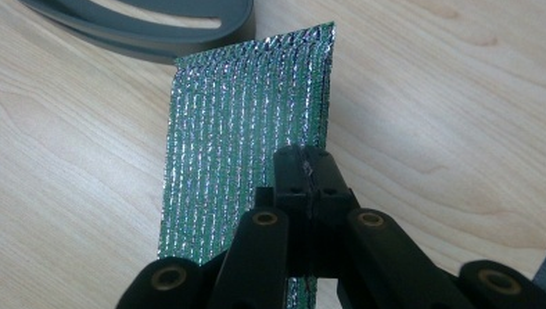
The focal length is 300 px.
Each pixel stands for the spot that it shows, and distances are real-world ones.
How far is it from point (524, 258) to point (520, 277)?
0.202m

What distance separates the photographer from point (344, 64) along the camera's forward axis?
0.686 feet

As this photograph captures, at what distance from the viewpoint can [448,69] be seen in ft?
0.695

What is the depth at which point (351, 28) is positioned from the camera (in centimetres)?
21.1

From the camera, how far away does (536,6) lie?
0.713 ft

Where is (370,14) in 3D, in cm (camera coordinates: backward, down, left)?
(-21.2, -9.8, -6.9)

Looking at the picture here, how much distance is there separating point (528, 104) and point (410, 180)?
101 mm

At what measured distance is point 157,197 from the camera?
0.655 feet

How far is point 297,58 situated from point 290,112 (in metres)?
0.022

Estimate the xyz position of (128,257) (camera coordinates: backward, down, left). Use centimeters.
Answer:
(-19.7, 6.8, 9.6)

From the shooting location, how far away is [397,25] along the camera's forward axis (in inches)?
8.36

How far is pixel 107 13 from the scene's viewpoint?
205 mm

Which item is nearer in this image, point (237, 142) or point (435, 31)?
point (237, 142)

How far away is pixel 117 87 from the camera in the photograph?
0.666ft

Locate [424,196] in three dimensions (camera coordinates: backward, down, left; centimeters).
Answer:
(-20.6, 2.8, -10.4)

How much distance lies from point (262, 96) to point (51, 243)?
17.5cm

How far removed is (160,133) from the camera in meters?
0.202

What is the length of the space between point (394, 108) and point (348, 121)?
0.033 m

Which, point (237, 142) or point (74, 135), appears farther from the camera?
point (74, 135)

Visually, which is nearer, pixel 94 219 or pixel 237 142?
pixel 237 142

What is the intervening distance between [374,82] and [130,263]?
205 millimetres
